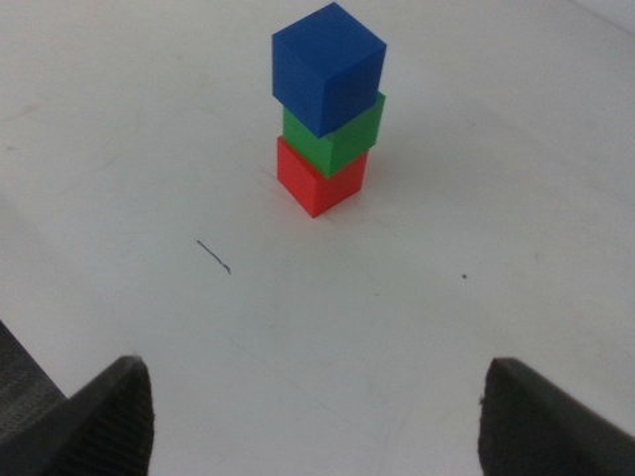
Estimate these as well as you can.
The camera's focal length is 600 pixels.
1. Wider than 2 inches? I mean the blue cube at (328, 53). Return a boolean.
true
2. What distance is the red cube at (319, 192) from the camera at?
17.7 inches
